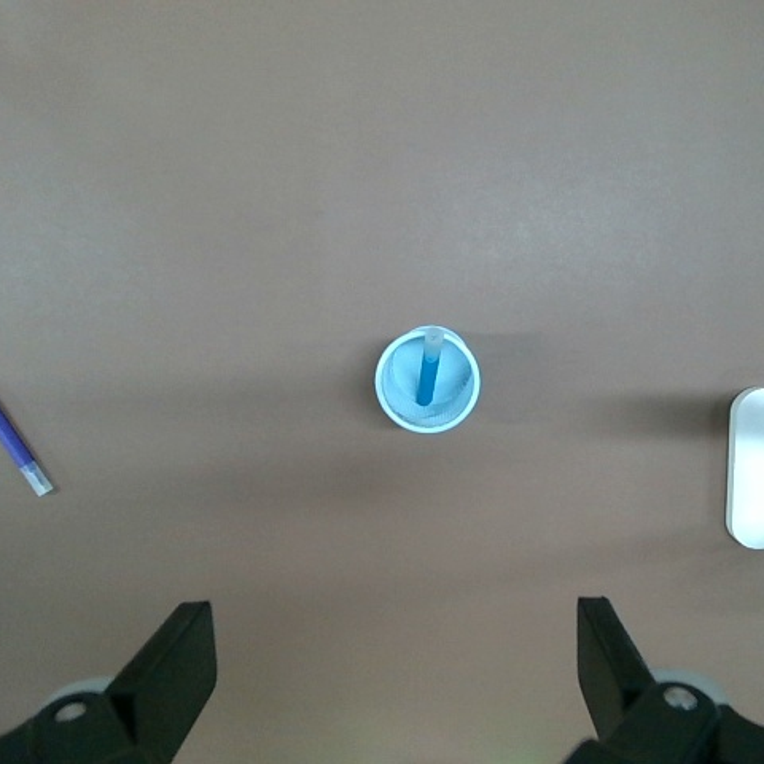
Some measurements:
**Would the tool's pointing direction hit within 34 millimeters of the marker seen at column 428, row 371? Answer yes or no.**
yes

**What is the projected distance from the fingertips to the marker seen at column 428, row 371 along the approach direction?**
43.1 centimeters

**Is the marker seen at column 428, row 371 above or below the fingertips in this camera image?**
above

